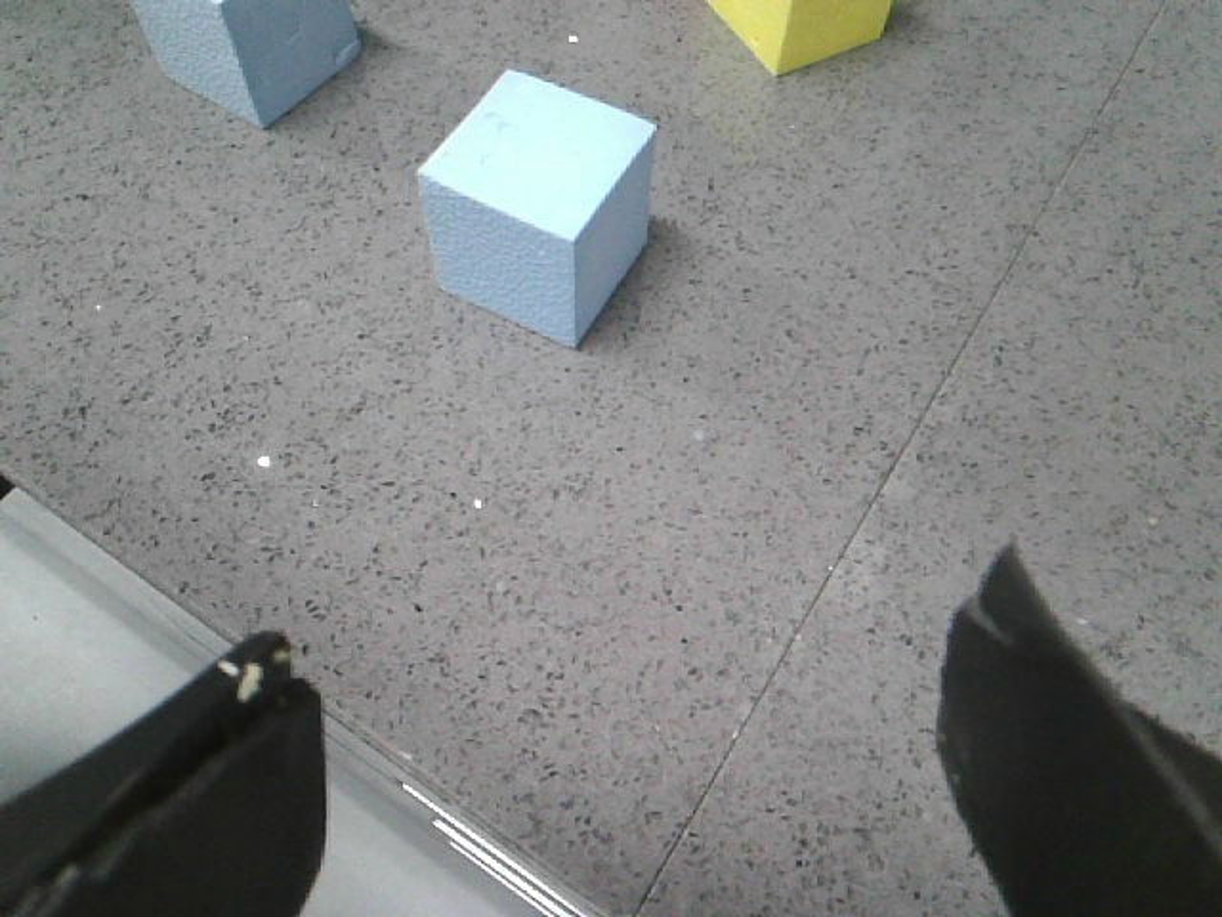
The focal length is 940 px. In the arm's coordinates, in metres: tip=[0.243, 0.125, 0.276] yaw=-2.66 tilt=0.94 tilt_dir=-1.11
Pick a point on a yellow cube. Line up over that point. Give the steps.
Yellow cube: pixel (791, 33)
Going straight down, the gripper lands at: (611, 892)
Error right in the picture ~ 0.080 m
Error up in the picture ~ 0.330 m
Picture right, in the arm's axes = (cos(yaw), sin(yaw)) = (cos(-2.66), sin(-2.66)) = (-0.886, -0.463)
Picture up, in the arm's axes = (-sin(yaw), cos(yaw)) = (0.463, -0.886)
Move = error right * picture right + error up * picture up = 0.080 * (-0.886, -0.463) + 0.330 * (0.463, -0.886) = (0.082, -0.329) m
Goal = tip + move = (0.243, 0.125) + (0.082, -0.329) = (0.325, -0.204) m
Length of the move = sqrt(0.082**2 + (-0.329)**2) = 0.339 m
Lined up before moving (within 0.02 m)? 0.339 >= 0.02, so no
